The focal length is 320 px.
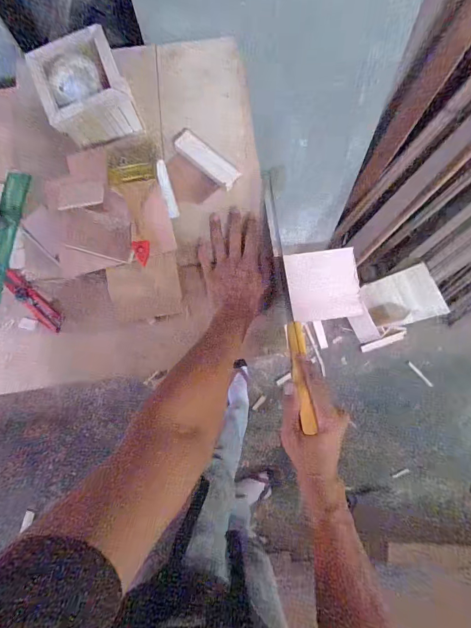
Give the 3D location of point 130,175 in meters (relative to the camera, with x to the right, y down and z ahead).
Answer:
(-0.156, -0.206, 0.472)

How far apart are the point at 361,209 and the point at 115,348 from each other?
3.125ft

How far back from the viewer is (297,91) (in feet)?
2.240

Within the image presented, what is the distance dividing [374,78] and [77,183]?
0.603 metres

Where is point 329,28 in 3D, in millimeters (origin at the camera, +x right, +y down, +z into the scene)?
(177, -535, 595)

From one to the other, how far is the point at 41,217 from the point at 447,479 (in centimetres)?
161.9

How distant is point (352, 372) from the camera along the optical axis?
4.260ft

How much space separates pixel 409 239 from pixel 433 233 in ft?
0.228

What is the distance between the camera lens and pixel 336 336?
1294mm

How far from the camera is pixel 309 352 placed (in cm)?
130.4

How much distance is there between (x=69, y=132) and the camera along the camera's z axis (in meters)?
0.459

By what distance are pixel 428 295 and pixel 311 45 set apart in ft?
2.689

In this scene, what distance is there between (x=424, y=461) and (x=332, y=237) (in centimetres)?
98.2

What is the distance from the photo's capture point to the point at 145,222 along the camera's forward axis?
1.532ft

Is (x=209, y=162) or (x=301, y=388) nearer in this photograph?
(x=301, y=388)

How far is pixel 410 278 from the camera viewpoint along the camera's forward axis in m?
1.100

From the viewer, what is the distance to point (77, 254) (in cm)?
50.6

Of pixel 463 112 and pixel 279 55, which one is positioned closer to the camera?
pixel 279 55

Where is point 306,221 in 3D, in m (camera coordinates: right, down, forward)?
(0.238, -0.307, 1.057)

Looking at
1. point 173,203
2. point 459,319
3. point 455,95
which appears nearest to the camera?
point 173,203

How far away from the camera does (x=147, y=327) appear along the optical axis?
1.701 ft

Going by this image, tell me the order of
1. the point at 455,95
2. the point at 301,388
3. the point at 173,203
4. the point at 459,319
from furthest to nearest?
the point at 459,319
the point at 455,95
the point at 173,203
the point at 301,388
